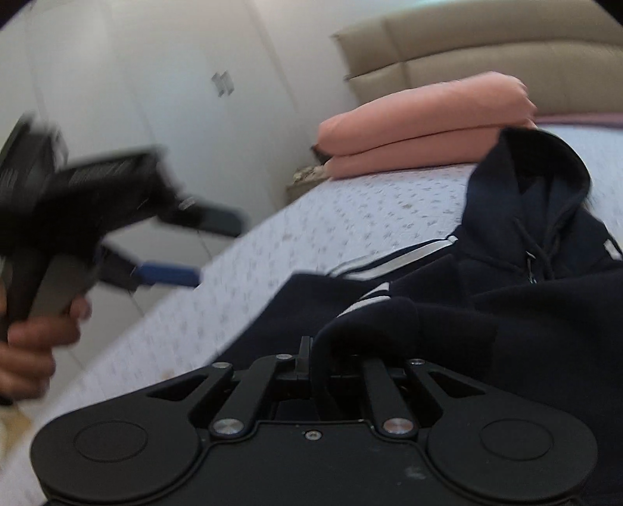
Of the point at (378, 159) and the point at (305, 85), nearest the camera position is the point at (378, 159).
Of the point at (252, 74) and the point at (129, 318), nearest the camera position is the point at (129, 318).
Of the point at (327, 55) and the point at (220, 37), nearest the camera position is the point at (220, 37).
